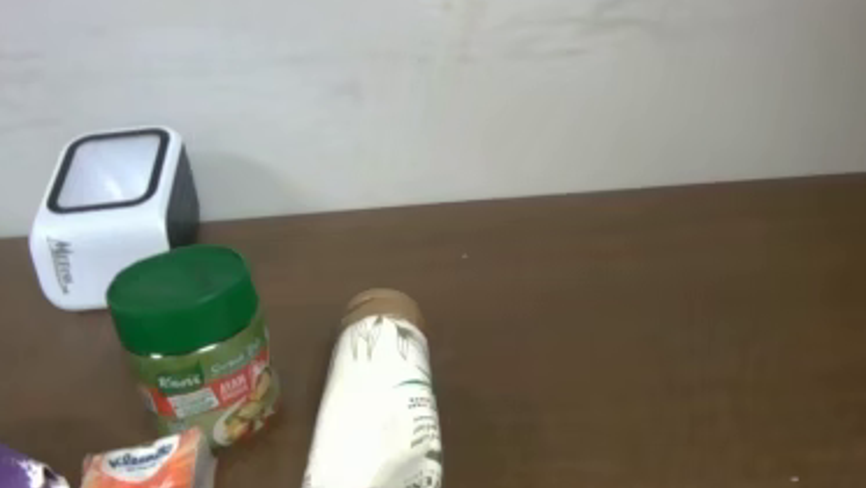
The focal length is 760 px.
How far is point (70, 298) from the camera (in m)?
0.507
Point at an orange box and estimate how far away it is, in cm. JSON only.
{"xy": [149, 484], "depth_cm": 32.1}
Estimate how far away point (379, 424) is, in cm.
32.4
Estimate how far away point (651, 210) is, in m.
0.593
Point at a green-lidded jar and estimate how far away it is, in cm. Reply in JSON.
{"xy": [179, 298], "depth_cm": 34.1}
